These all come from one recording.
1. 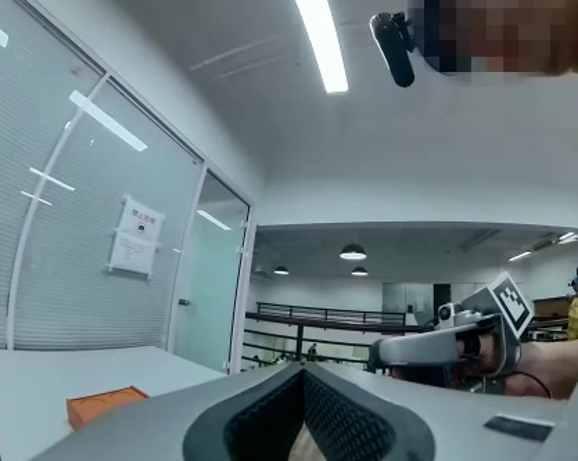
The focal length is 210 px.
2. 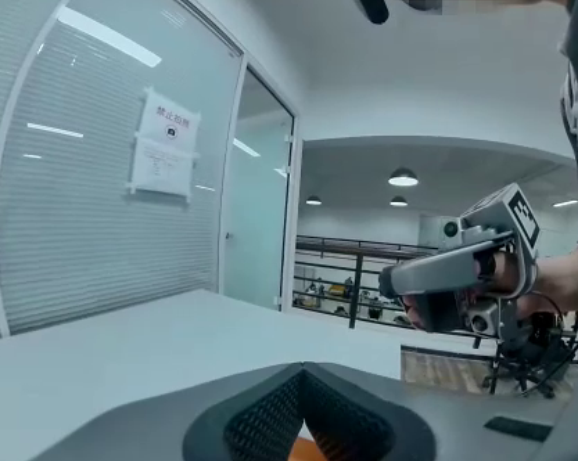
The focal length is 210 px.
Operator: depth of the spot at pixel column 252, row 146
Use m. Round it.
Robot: 1.6 meters
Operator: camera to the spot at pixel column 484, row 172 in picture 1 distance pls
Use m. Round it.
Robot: 2.0 meters
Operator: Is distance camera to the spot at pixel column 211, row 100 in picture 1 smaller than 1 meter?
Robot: no
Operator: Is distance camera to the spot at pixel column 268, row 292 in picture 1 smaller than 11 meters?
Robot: yes
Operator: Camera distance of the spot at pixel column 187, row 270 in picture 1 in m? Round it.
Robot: 1.8 meters
